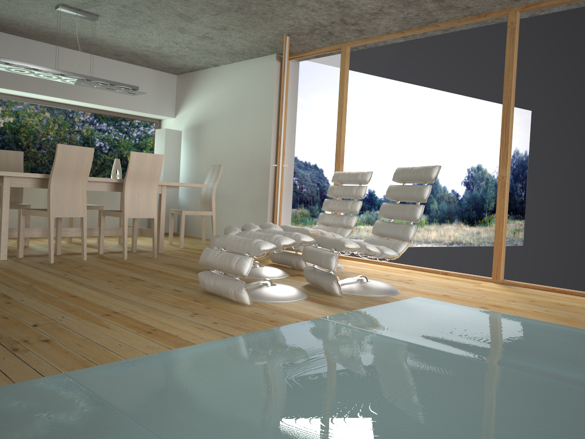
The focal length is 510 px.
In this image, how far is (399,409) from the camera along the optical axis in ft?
5.48

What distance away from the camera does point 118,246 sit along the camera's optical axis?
574cm

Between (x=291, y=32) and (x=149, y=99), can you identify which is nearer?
(x=291, y=32)

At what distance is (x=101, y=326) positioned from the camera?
2462mm

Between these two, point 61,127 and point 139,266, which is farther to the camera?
point 61,127

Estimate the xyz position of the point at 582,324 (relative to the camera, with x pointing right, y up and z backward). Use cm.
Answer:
(175, -73, -306)

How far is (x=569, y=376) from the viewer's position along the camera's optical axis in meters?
2.10

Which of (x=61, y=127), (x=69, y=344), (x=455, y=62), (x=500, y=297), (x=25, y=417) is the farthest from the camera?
(x=61, y=127)

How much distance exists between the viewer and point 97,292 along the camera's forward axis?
322 centimetres

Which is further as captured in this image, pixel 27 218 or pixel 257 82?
pixel 257 82

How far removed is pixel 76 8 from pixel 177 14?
1012mm

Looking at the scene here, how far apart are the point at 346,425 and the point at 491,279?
3443 mm

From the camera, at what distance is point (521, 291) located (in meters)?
4.14

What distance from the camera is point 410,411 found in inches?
65.3

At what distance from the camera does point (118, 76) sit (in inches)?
282

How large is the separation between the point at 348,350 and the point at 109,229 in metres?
3.89

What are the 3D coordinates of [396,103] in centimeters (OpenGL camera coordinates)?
(109, 105, -532)

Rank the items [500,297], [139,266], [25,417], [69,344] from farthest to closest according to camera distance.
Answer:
[139,266] > [500,297] > [69,344] > [25,417]

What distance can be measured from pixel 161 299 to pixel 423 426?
1985 millimetres

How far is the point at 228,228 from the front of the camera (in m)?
4.24

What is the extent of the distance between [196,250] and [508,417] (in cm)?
454

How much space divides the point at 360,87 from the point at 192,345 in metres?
4.09

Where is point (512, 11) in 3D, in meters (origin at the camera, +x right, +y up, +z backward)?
(1.95, 1.71, -4.49)
